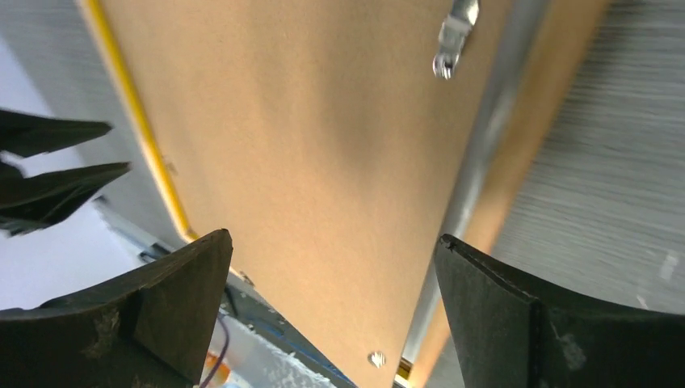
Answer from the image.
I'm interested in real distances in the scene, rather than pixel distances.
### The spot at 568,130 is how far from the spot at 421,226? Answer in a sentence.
The spot at 568,130 lies at a distance from the spot at 421,226 of about 10 cm.

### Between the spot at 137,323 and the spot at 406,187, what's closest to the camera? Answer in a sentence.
When the spot at 137,323 and the spot at 406,187 are compared by distance to the camera, the closer is the spot at 137,323.

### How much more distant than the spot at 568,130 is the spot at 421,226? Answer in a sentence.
In this image, the spot at 421,226 is behind the spot at 568,130 by roughly 7 cm.

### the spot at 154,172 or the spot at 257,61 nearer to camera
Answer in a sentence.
The nearer to the camera, of the spot at 154,172 and the spot at 257,61, is the spot at 257,61.

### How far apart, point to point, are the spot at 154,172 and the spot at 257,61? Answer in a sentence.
The distance separating the spot at 154,172 and the spot at 257,61 is roughly 24 cm.

